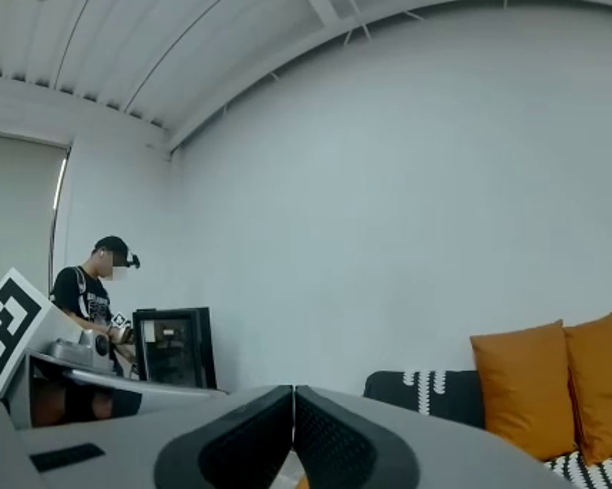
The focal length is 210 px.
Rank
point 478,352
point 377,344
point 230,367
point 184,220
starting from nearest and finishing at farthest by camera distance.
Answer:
point 478,352 → point 377,344 → point 230,367 → point 184,220

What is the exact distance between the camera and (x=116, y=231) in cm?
147.3

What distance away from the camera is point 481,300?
71.9 cm

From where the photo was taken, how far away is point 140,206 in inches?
66.60

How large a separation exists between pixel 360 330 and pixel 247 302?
743 mm

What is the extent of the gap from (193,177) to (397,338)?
2065mm

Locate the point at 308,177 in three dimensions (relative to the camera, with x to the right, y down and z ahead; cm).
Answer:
(1.7, -38.1, 122.2)

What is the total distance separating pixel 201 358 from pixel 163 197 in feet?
5.68

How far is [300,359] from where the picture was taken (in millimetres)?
1073

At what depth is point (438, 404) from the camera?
2.071 ft

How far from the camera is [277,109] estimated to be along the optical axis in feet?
4.72

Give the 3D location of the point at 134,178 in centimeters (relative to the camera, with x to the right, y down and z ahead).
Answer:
(-155.7, -66.2, 167.1)

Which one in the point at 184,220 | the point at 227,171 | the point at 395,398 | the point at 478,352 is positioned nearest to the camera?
the point at 478,352

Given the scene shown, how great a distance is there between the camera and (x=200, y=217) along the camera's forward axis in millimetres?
1719

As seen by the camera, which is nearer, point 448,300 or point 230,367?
point 448,300

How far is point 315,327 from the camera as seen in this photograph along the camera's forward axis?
1.06 meters

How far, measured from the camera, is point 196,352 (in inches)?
31.59

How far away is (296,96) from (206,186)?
3.276 ft

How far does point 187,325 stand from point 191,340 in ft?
0.22

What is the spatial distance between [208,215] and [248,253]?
1.885ft

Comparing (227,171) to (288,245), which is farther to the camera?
(227,171)

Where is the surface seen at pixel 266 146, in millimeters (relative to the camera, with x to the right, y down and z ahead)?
(-266, -679, 1435)

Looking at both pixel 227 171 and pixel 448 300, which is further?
pixel 227 171
